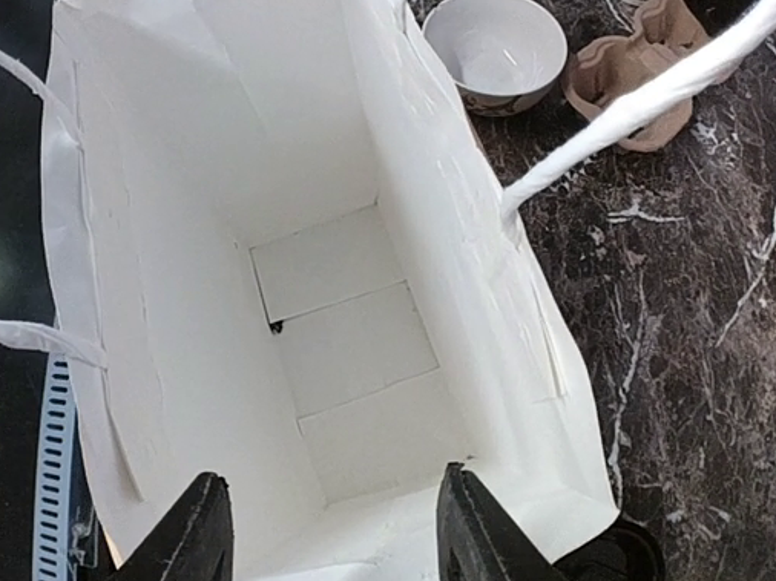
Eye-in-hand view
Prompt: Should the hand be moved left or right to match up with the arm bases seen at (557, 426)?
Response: Not in view.

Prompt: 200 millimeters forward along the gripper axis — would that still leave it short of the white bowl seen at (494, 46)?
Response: Yes.

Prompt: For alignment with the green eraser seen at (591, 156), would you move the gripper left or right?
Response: Not in this picture.

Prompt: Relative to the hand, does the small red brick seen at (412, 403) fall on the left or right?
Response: No small red brick in this image.

